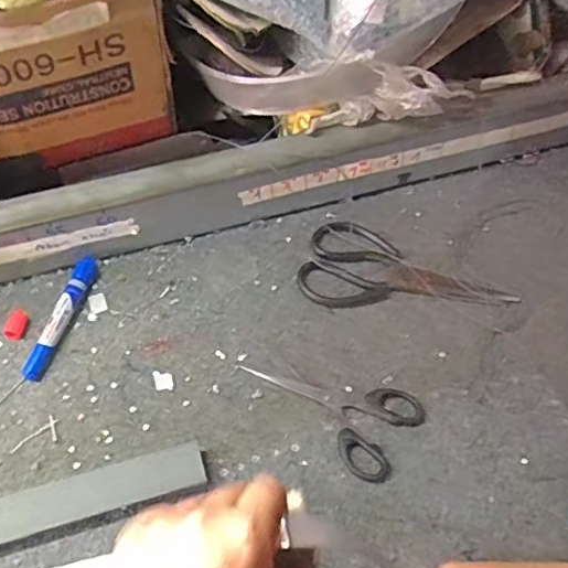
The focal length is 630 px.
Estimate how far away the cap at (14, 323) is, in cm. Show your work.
Edges: (22, 310), (11, 340)
Physical span across the view ≈ 3.2 cm
Apparent span = √((22 - 11)² + (340 - 310)²) = 32 px
Distance = focal length · physical span / apparent span = 630 · 3.2 / 32 = 63.0 cm
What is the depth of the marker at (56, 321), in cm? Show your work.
Edges: (93, 257), (29, 381)
Physical span across the view ≈ 14.0 cm
Apparent span = √((93 - 29)² + (381 - 257)²) = 140 px
Distance = focal length · physical span / apparent span = 630 · 14.0 / 140 = 63.0 cm
